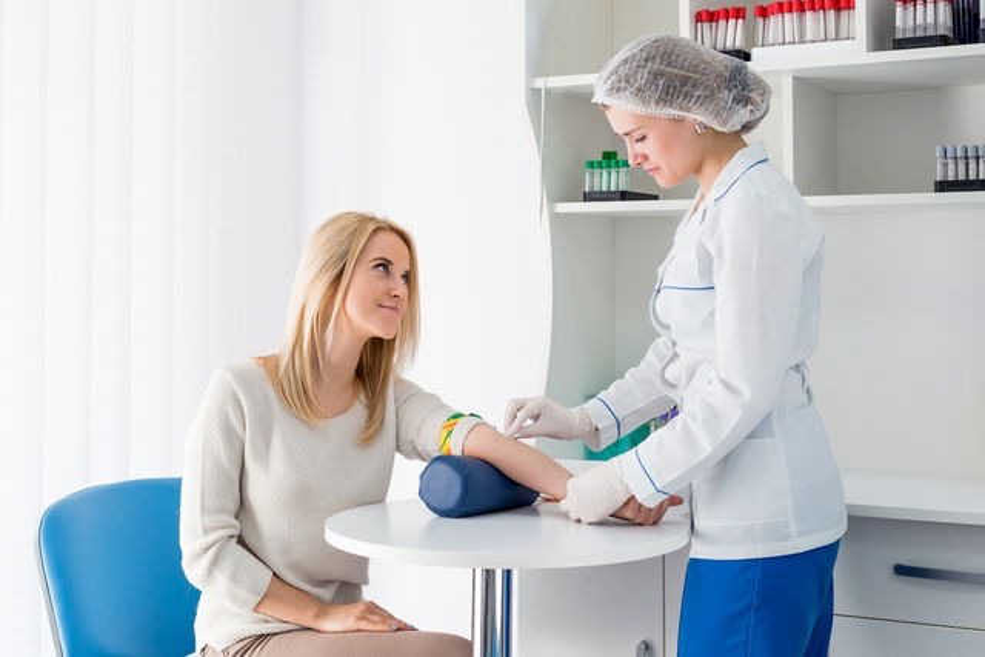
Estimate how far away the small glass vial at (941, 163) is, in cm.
223.2
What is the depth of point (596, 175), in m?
2.543
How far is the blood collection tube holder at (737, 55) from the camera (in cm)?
237.9
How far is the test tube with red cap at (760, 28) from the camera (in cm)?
238.5
